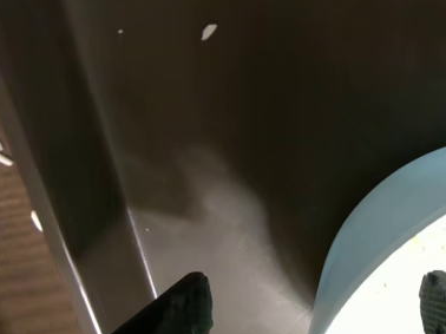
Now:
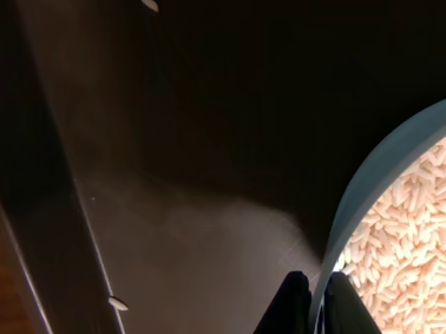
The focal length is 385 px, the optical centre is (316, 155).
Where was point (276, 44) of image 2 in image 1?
[332, 76]
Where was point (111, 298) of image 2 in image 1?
hidden
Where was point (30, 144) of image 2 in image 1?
[84, 178]
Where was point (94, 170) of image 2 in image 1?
[148, 202]
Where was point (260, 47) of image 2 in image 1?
[315, 79]
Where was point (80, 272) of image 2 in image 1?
[132, 299]
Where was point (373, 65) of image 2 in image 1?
[425, 95]
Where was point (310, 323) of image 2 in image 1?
on the gripper
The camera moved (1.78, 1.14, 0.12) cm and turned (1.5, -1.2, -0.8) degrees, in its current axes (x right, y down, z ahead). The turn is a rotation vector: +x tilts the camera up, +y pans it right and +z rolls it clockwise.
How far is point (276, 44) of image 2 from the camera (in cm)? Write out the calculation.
Same point in image 1: (332, 76)
Lens distortion: small
With the camera's turn undone = (332, 76) rotated by (-1.5, 1.2, 0.8) degrees = (341, 87)
Disparity in x = 341 − 276 = 65 px
Pixels from centre = 341 − 316 = 25 px
Depth = (focal length × move right − pixels from centre × move ahead) ÷ disparity = (385 × 1.78 − 25 × 0.12) ÷ 65 = (685.3 − 3) ÷ 65 = 682.3 ÷ 65 = 10.5 cm
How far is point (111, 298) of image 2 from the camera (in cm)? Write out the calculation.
Same point in image 1: hidden, so can't triangulate
Estimated depth ≈ 12.4 cm
